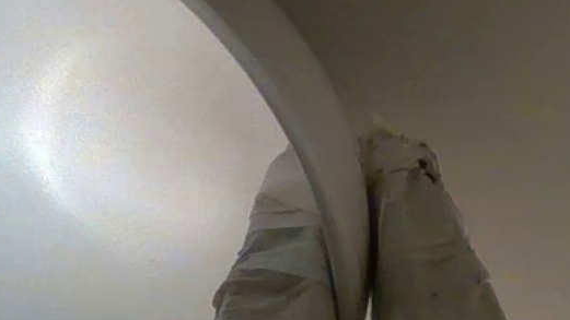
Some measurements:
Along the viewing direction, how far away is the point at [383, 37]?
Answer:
19.2 centimetres
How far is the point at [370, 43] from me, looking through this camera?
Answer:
19.2 centimetres
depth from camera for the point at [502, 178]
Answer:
17.3 centimetres
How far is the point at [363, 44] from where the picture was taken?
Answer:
19.3 centimetres
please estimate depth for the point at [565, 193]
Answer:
16.8 centimetres
